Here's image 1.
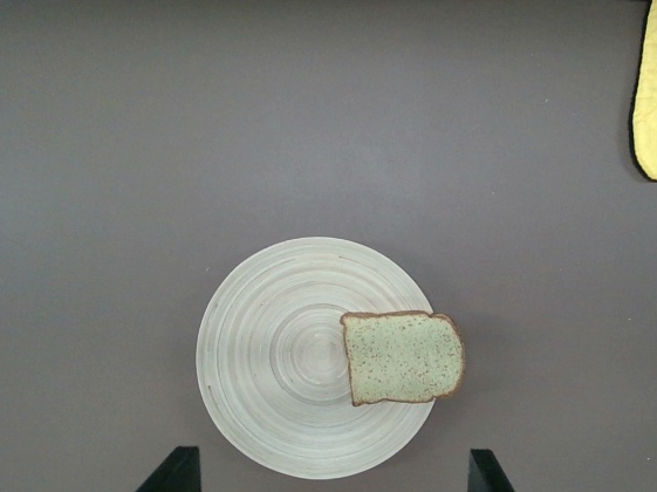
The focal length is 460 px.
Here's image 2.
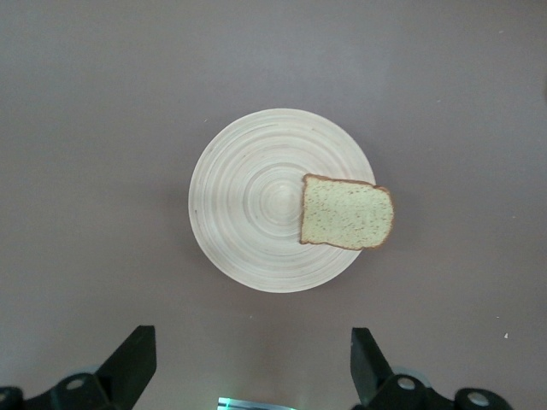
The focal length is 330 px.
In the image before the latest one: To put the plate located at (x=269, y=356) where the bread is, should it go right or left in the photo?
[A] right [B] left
[A] right
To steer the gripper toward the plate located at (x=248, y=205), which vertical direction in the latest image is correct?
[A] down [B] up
[B] up
